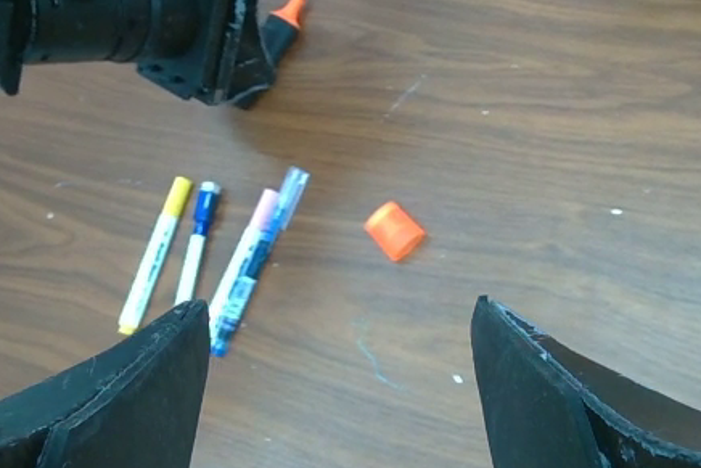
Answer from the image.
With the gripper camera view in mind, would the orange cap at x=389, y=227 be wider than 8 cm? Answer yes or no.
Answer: No.
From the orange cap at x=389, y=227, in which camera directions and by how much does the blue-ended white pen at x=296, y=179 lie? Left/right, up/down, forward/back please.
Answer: Left: 6.3 cm, up: 3.4 cm and forward: 3.7 cm.
